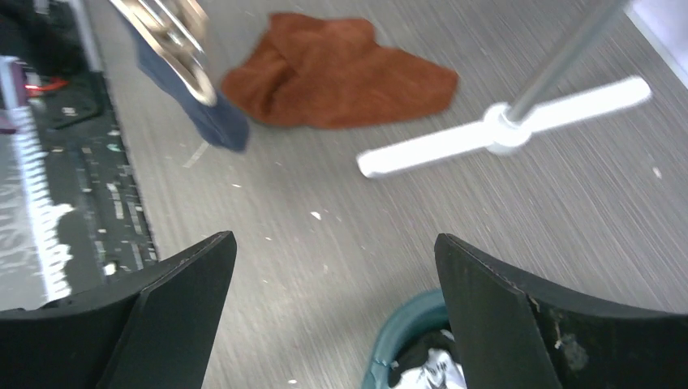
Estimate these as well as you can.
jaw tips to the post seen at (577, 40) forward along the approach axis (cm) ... 19.8
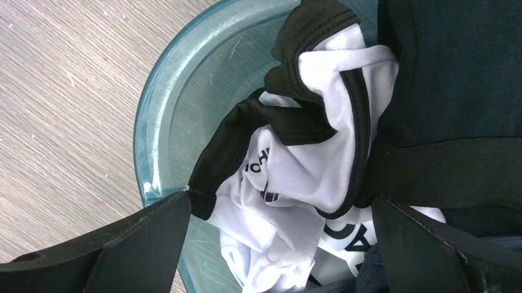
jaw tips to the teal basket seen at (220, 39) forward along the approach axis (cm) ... 4.1
